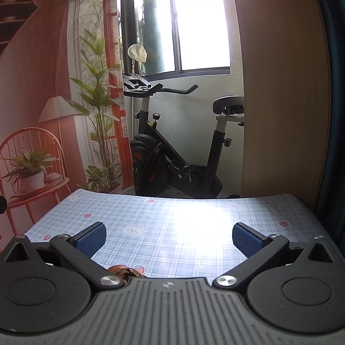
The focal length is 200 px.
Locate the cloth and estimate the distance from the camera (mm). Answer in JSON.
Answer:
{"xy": [170, 218], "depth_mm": 590}

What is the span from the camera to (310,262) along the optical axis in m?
0.057

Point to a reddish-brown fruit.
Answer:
(125, 271)

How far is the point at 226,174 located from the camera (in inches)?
59.99

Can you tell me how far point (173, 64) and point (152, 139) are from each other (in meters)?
0.761

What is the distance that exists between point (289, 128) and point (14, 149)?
1.202 metres

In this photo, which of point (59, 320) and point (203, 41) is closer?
point (59, 320)

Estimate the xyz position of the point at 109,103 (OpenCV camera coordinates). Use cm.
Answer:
(-40.7, -44.7, 119.0)

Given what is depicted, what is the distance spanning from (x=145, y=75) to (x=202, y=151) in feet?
3.088

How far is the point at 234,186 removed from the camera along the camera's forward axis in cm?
151.7

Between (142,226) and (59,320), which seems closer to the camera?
(59,320)

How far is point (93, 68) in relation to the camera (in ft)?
3.398

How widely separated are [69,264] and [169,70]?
1818 millimetres

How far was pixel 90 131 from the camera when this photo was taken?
1125 mm

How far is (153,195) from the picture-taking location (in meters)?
1.557

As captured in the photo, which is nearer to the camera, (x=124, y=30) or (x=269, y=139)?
(x=269, y=139)

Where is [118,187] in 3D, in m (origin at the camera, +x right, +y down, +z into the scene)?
(-0.382, 0.107, 1.381)

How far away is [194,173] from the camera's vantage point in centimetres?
125.6

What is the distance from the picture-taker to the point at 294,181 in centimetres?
62.6
